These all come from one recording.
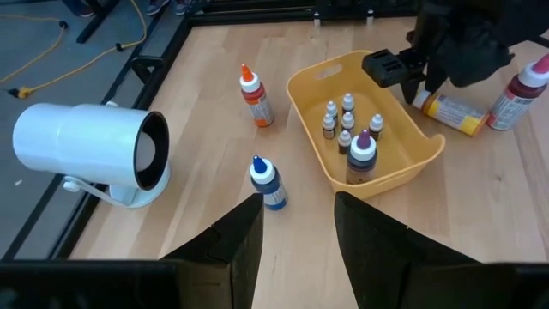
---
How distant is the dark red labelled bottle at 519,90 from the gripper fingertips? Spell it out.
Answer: Fifteen inches.
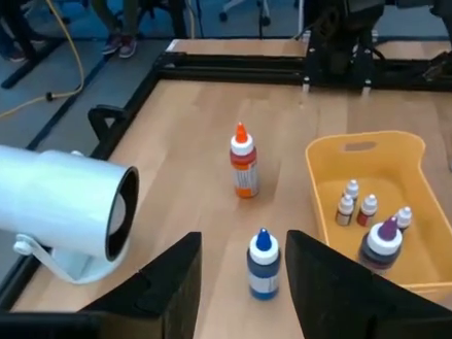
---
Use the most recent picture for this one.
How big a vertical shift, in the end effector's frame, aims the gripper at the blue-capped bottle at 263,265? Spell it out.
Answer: Five inches down.
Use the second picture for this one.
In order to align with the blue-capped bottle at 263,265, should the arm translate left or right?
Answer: Right.
